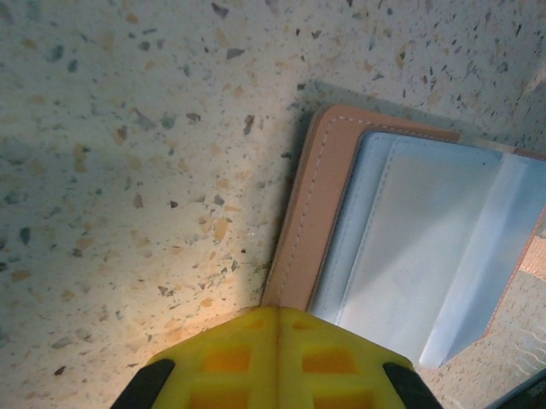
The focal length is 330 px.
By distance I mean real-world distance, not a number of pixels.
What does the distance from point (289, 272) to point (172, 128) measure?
47 mm

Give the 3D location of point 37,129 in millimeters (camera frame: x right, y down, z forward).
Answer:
(-37, -12, 52)

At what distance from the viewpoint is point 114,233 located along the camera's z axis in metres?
0.065

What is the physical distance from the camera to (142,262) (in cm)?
7.0

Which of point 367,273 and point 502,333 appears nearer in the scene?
point 367,273

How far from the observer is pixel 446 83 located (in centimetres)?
10.1

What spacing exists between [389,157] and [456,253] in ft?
0.195

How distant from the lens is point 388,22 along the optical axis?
0.081 metres

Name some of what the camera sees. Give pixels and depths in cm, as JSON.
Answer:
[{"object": "card holder", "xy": [409, 247], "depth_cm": 10.5}]

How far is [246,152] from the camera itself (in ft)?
0.241

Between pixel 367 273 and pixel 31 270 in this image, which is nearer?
pixel 31 270

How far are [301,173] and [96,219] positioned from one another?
4.5cm

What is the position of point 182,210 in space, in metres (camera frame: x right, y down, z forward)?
(-0.019, 0.001, 0.070)

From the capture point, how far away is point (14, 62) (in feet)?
0.158

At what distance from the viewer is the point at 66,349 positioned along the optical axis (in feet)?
0.223

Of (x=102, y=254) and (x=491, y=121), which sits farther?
(x=491, y=121)

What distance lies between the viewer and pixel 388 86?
8.9 cm

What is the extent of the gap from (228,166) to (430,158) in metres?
0.059
